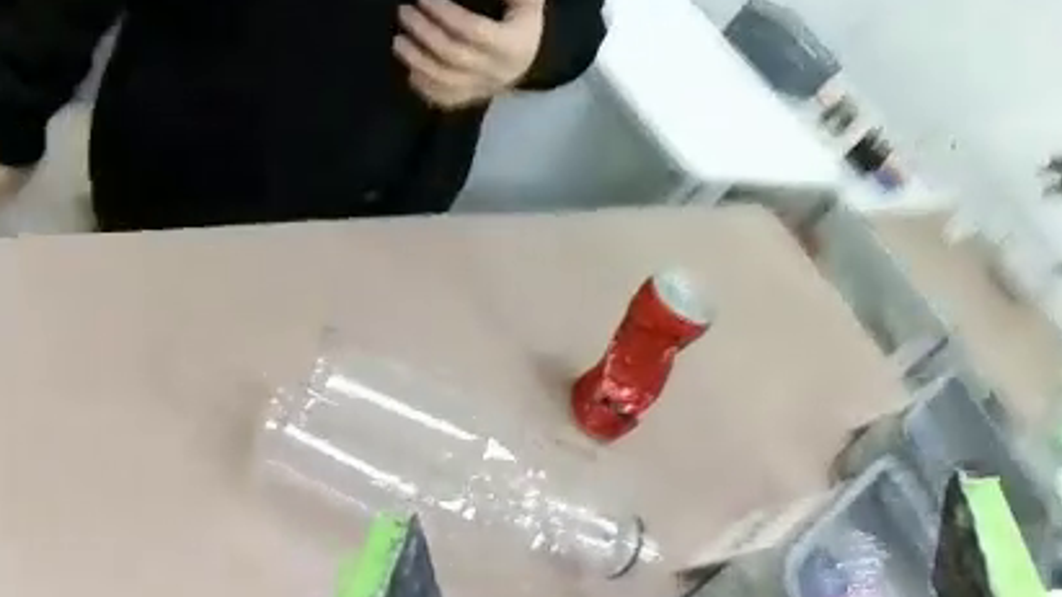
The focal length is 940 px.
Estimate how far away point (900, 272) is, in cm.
183.5
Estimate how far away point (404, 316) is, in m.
0.616
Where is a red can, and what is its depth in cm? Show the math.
Location: (642, 360)
Edge pixels: (585, 430), (691, 283)
Apparent span = √((691 − 585)² + (430 − 283)²) = 181 px
Actual span ≈ 12.6 cm
Depth = focal length × actual span ÷ apparent span = 940 × 12.6 ÷ 181 = 65.4 cm
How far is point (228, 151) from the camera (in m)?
0.726
